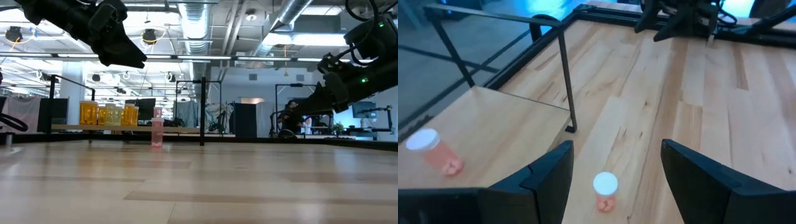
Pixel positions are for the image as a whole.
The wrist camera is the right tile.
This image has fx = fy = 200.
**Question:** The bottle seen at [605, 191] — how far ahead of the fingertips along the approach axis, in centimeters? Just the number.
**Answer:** 7.4

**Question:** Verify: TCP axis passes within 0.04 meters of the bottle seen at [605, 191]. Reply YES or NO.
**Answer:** NO

